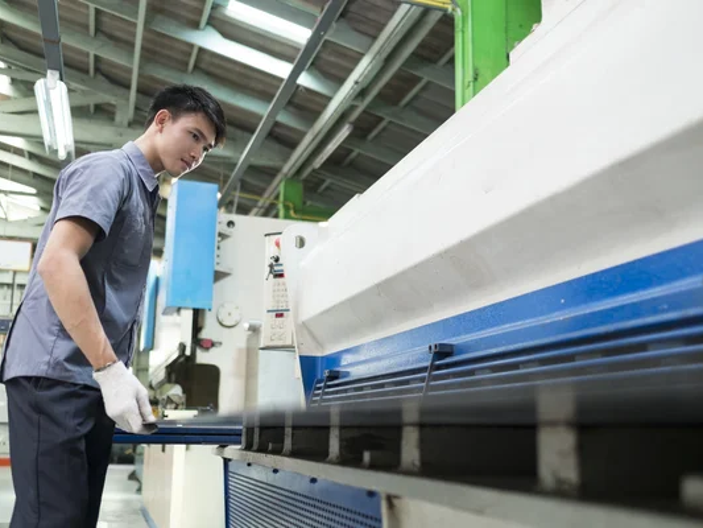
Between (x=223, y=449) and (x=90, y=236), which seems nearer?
(x=90, y=236)

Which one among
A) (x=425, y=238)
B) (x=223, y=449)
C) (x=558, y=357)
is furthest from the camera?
(x=223, y=449)

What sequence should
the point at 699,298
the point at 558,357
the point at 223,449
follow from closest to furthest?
the point at 699,298 → the point at 558,357 → the point at 223,449

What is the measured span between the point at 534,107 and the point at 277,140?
19.2 ft

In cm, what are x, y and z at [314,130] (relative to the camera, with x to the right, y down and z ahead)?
(-32, -117, 590)

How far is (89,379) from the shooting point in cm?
116

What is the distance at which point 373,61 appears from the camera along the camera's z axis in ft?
15.1

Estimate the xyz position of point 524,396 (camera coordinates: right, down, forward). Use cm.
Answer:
(14, 10, 53)

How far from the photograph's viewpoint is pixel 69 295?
3.46ft

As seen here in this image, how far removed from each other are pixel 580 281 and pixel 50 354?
0.85 metres

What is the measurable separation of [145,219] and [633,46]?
94 cm

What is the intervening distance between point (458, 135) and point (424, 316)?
0.39 m

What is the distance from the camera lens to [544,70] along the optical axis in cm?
104

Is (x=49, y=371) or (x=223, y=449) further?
(x=223, y=449)

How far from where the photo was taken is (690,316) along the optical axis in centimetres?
71

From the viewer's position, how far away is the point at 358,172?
23.1 feet

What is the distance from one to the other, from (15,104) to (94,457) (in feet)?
19.6

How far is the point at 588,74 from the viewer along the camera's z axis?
0.90m

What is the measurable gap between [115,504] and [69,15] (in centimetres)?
373

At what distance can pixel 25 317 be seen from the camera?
47.0 inches

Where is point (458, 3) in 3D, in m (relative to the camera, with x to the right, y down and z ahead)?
(0.49, -1.20, 3.09)

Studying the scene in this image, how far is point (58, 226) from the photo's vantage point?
1.11 m

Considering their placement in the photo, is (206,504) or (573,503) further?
(206,504)
